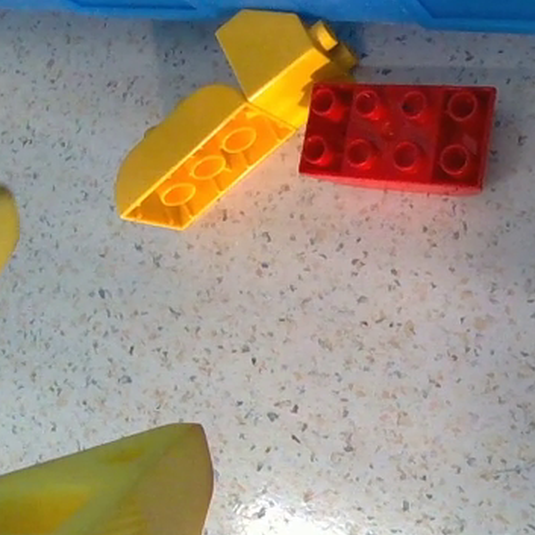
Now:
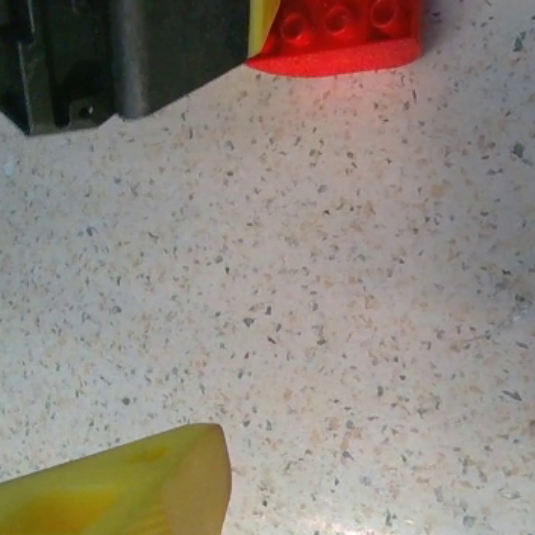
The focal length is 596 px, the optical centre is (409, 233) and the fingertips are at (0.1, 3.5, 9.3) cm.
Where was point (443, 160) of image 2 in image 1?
[488, 296]
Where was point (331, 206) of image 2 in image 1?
[370, 318]
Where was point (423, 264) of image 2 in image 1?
[460, 391]
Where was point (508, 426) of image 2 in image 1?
out of view
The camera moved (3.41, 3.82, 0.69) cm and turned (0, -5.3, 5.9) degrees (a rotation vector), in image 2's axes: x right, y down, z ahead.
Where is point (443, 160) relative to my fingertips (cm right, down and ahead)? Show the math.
In image 1: (488, 296)
Lens distortion: small
With the camera's turn undone = (488, 296) rotated by (0, 5.3, -5.9) degrees = (551, 286)
Parallax in y = 286 - 160 = 126 px
Pixels from centre = 286 - 233 = 53 px
Depth = (focal length * move down - pixels from centre * move ahead) / parallax = (596 * 3.82 - 53 * 0.69) / 126 = (2276.72 - 36.57) / 126 = 2240.15 / 126 = 17.8 cm
Right of the camera = (x - centre x) * depth / focal length = (443 - 409) * 17.8 / 596 = 1.0 cm
Down from the camera = (y - centre y) * depth / focal length = (160 - 233) * 17.8 / 596 = -2.2 cm
Offset = (right, down, depth) - fingertips = (1.0, -2.2, 17.8) - (0.1, 3.5, 9.3) = (0.9, -5.7, 8.5) cm
Is that point where the fingertips would close? no
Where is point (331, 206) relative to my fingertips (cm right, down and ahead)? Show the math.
In image 1: (370, 318)
Lens distortion: small
With the camera's turn undone = (370, 318) rotated by (0, 5.3, -5.9) degrees = (434, 319)
Parallax in y = 319 - 206 = 113 px
Pixels from centre = 319 - 233 = 86 px
Depth = (focal length * move down - pixels from centre * move ahead) / parallax = (596 * 3.82 - 86 * 0.69) / 113 = (2276.72 - 59.34) / 113 = 2217.38 / 113 = 19.6 cm
Right of the camera = (x - centre x) * depth / focal length = (331 - 409) * 19.6 / 596 = -2.6 cm
Down from the camera = (y - centre y) * depth / focal length = (206 - 233) * 19.6 / 596 = -0.9 cm
Offset = (right, down, depth) - fingertips = (-2.6, -0.9, 19.6) - (0.1, 3.5, 9.3) = (-2.7, -4.4, 10.3) cm
Is that point where the fingertips would close? no
